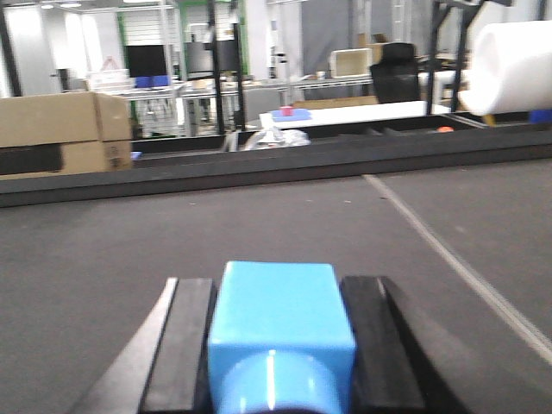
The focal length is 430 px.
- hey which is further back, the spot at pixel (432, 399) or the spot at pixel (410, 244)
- the spot at pixel (410, 244)
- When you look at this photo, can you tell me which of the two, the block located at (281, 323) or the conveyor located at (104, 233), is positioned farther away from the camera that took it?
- the conveyor
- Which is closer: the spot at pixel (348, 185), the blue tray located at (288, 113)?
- the spot at pixel (348, 185)
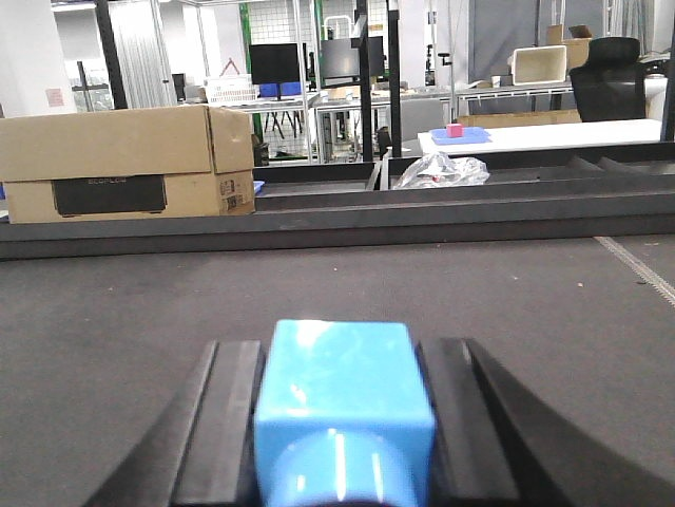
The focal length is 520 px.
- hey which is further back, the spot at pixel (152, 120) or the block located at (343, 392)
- the spot at pixel (152, 120)
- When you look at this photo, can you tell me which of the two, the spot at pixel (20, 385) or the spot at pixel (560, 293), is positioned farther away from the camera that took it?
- the spot at pixel (560, 293)
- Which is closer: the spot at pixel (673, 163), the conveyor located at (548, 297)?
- the conveyor located at (548, 297)
